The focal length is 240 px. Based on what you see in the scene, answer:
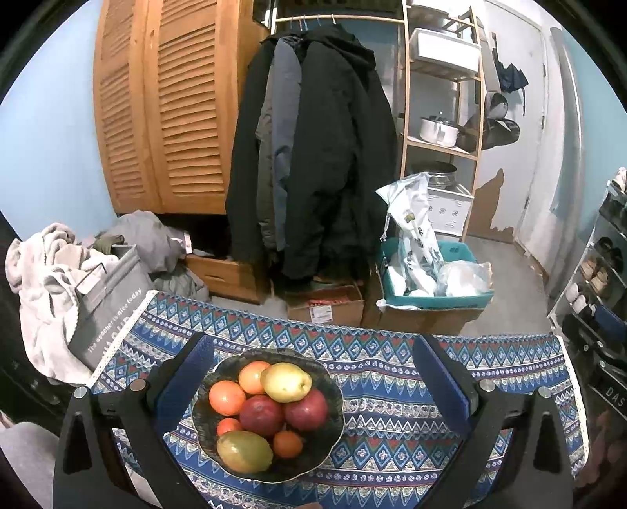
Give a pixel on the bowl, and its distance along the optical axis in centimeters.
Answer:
(329, 443), 27.8 centimeters

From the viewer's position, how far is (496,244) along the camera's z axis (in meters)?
1.496

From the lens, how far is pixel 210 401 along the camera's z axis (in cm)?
32.3

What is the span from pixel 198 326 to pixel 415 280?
23.21 inches

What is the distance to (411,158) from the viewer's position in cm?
93.6

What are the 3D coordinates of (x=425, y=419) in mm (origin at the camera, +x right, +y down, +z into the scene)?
(199, 272, 322)

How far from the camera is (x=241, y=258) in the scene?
0.743 m

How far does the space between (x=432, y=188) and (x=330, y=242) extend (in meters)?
0.403

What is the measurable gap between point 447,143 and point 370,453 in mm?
914

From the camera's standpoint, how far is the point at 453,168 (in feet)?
2.651

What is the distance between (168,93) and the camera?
535 millimetres

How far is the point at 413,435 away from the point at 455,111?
1187 mm

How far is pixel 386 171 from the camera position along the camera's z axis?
0.632 metres

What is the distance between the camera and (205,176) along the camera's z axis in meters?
0.710

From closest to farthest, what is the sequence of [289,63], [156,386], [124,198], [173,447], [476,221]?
[156,386]
[173,447]
[289,63]
[124,198]
[476,221]

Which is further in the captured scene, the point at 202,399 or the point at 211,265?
the point at 211,265

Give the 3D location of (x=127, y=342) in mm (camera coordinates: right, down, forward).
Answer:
(-423, 180, 411)

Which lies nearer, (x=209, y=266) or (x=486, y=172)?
(x=209, y=266)
